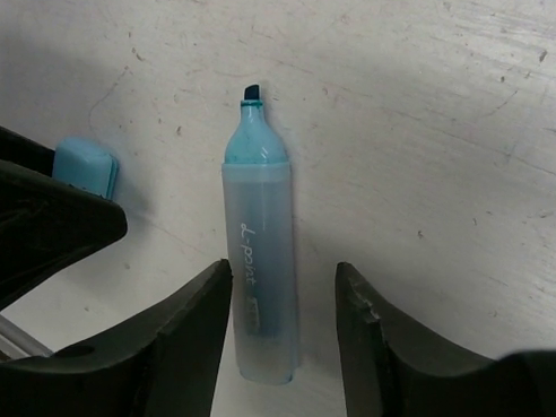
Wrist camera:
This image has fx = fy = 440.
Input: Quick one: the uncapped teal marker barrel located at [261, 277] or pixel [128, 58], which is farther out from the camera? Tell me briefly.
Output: Pixel [128, 58] is deeper.
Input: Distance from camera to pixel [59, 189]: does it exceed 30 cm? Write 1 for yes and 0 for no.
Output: 0
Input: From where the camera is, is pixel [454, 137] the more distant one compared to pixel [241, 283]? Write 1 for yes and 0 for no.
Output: 0
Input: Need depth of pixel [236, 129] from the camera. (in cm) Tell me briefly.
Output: It's roughly 14.8 cm from the lens.
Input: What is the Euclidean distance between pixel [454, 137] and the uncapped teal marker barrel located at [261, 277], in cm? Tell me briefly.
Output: 7.4 cm or so.
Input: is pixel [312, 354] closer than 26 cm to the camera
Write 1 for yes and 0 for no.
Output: 1
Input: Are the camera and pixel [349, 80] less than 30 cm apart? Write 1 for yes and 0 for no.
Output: 1
